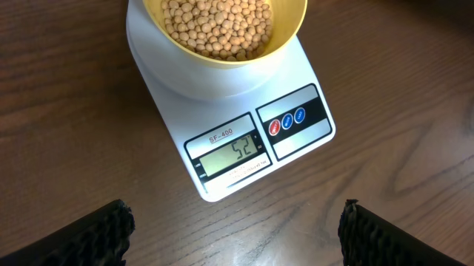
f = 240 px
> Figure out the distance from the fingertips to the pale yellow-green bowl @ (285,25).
About 16.1 cm
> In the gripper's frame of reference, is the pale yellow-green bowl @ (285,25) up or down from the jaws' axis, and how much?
Up 6.5 cm
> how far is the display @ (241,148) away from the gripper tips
About 13.2 cm
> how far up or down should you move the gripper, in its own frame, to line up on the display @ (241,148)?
Down 4.0 cm
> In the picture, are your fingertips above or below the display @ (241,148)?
Below
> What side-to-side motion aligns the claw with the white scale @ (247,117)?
Right 0.8 cm
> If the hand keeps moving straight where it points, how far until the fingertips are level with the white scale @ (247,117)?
About 13.8 cm
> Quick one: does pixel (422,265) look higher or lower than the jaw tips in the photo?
Lower
